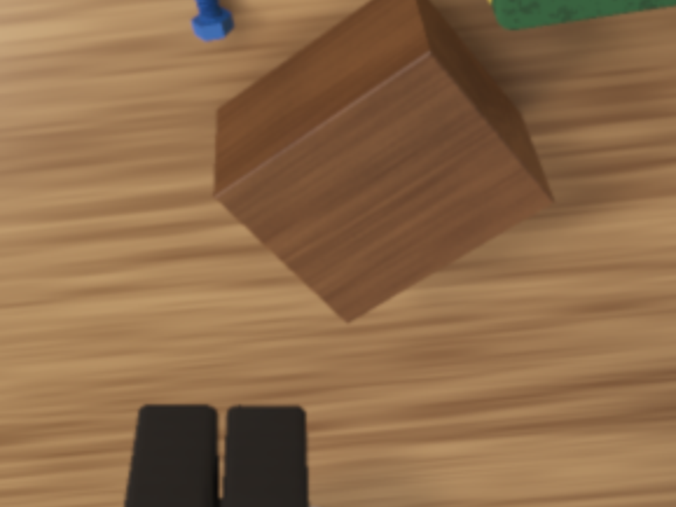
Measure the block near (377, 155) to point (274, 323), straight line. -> Around 3.5 inches.
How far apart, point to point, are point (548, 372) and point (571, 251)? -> Somewhere around 1.7 inches.
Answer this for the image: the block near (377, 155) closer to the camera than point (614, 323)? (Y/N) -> Y
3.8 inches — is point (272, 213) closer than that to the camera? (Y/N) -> N
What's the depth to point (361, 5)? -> It's about 9.4 inches away.
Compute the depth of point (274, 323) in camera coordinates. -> 11.7 inches.
